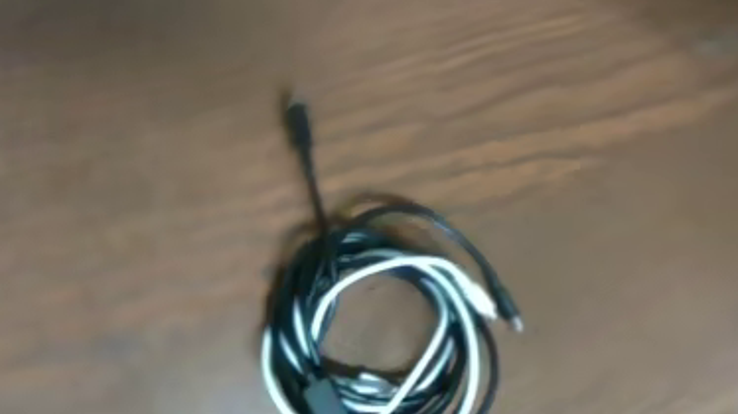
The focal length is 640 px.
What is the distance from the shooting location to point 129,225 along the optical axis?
299 millimetres

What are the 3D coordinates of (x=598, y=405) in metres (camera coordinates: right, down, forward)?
(0.131, 0.113, 0.349)

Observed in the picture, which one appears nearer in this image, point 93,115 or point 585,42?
point 93,115

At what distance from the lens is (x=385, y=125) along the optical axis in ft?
1.111

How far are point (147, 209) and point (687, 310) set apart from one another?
311 millimetres

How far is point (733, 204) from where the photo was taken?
395 mm

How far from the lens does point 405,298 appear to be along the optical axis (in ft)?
1.074

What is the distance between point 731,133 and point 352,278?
28.2 centimetres

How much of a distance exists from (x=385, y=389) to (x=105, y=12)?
21.8 centimetres

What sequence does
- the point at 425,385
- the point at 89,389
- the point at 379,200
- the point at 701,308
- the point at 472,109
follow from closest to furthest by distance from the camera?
the point at 89,389, the point at 425,385, the point at 379,200, the point at 472,109, the point at 701,308

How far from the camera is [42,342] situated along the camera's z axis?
282 mm

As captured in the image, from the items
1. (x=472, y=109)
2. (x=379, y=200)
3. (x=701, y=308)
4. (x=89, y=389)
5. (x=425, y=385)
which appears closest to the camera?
(x=89, y=389)

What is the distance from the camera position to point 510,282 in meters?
0.345

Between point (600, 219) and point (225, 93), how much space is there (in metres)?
0.218

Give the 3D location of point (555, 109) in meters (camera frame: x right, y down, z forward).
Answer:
(0.109, -0.057, 0.368)

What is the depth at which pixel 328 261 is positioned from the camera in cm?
29.9

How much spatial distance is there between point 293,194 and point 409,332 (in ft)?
0.298

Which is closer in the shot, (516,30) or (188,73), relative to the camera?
(188,73)

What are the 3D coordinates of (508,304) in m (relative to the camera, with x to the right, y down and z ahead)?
(0.076, 0.053, 0.339)

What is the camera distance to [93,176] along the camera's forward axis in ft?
0.977

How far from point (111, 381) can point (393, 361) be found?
0.129 meters

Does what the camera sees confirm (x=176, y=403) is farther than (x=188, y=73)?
No

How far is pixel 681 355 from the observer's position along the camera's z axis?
0.368 metres
